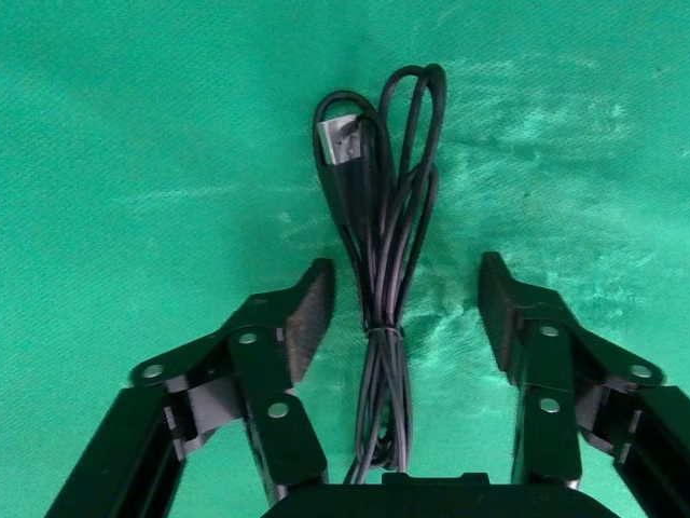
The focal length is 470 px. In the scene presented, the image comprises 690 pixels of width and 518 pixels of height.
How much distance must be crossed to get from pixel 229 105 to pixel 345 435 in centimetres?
11.7

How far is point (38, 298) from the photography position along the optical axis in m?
0.152

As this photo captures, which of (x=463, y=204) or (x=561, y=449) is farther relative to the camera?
(x=463, y=204)

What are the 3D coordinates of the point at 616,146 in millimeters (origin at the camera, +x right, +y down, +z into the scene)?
(84, -35, 139)

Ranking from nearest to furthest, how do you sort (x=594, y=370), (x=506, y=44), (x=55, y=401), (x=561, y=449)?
(x=561, y=449) < (x=594, y=370) < (x=506, y=44) < (x=55, y=401)

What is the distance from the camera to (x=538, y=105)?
5.34 inches

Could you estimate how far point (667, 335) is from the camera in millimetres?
159

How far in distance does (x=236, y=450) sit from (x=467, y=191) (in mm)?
120

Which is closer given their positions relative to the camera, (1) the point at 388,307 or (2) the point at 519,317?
(2) the point at 519,317

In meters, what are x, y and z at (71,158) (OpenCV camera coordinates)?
(-0.078, -0.029, 0.140)

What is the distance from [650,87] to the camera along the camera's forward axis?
13.4 centimetres

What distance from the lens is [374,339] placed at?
0.148 m

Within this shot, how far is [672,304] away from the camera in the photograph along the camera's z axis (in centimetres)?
15.5

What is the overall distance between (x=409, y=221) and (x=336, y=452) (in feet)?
0.296

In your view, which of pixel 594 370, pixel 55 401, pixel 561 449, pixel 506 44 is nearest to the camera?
pixel 561 449

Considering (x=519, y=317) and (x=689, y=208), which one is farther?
(x=689, y=208)

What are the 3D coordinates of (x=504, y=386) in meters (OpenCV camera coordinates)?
(0.057, 0.046, 0.164)

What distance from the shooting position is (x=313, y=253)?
0.149 meters

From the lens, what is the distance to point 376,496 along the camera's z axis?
6.9cm

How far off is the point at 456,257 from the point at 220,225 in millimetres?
74

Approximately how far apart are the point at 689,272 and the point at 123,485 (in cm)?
17.4

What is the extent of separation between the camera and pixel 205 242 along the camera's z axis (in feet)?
0.483

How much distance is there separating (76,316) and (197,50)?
0.296ft
